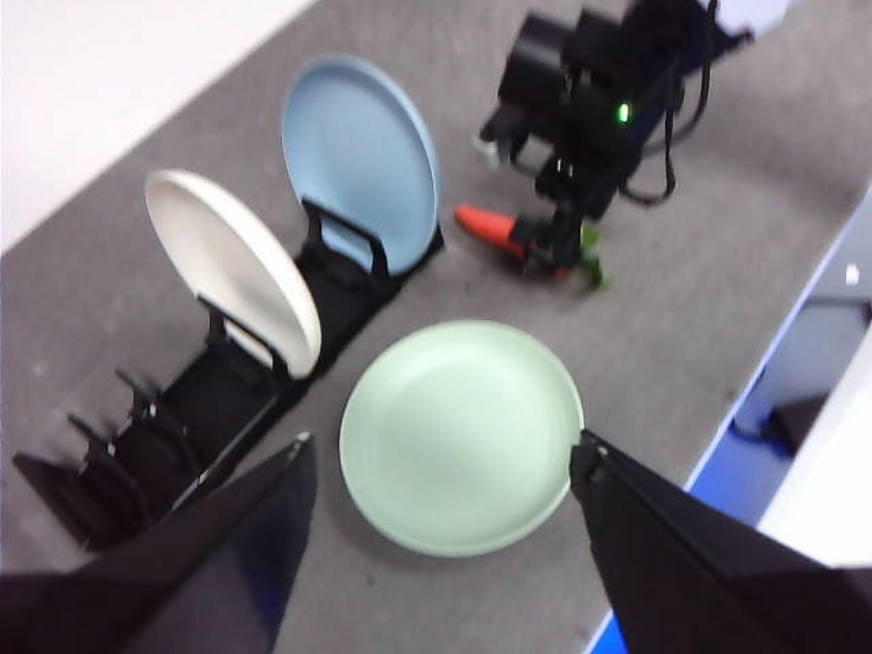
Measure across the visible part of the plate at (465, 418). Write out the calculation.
Physical size ~ 19.9 cm
Edge pixels: (432, 555), (485, 322)
Apparent size = sqrt((485 - 432)**2 + (555 - 322)**2) = 239 px
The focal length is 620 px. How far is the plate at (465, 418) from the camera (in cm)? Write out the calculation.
Distance = focal length * physical size / apparent size = 620 * 19.9 / 239 = 51.6 cm
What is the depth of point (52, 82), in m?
0.709
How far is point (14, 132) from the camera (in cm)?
70.1
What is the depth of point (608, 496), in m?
0.113
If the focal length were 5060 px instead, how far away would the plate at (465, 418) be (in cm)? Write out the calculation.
Distance = focal length * physical size / apparent size = 5060 * 19.9 / 239 = 421.3 cm
